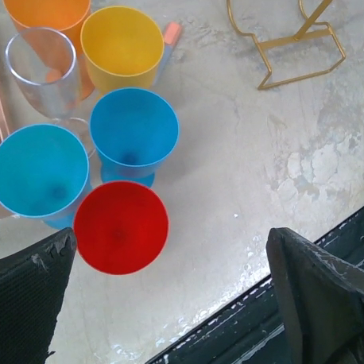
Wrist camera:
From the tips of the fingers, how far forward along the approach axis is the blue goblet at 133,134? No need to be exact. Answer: Roughly 0.23 m.
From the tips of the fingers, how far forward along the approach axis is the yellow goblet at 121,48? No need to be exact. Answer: Roughly 0.30 m.
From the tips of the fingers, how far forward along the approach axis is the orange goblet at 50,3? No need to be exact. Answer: Roughly 0.32 m.
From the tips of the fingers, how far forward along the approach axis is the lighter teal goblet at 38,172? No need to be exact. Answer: Roughly 0.17 m.
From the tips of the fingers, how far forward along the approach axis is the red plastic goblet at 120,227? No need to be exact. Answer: Roughly 0.14 m.
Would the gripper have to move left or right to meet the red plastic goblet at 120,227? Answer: Left!
